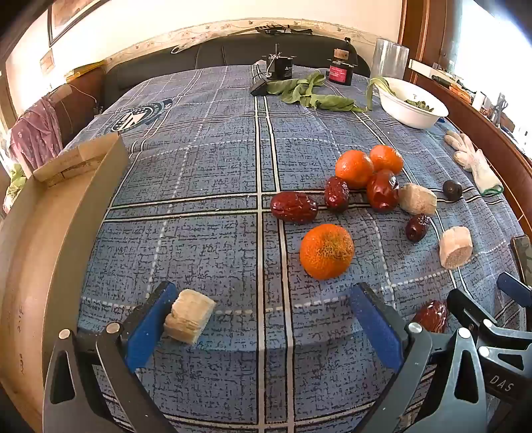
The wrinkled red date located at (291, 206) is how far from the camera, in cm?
13.4 cm
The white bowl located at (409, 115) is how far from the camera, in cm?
23.3 cm
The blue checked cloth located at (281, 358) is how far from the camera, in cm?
8.9 cm
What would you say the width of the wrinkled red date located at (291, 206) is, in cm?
2.1 cm
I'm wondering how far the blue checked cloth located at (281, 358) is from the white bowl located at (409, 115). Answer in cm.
36.0 cm
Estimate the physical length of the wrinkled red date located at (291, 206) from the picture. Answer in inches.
1.3 in
